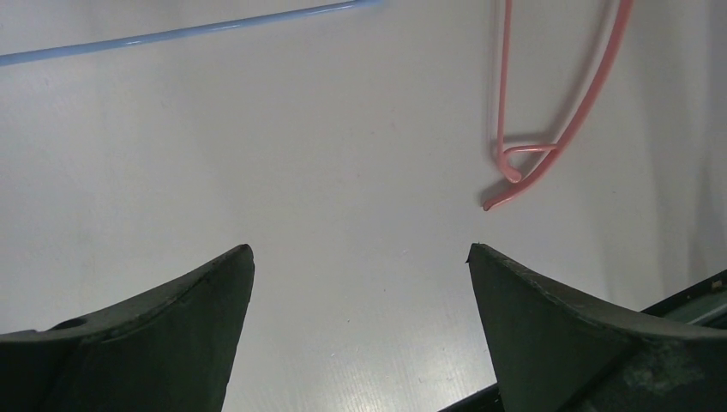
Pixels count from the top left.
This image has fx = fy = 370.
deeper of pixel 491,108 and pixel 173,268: pixel 491,108
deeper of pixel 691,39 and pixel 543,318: pixel 691,39
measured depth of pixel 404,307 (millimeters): 305
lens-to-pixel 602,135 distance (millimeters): 324
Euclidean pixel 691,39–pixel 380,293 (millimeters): 360
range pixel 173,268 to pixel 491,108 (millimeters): 264
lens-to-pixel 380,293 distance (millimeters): 297
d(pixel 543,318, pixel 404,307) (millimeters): 224
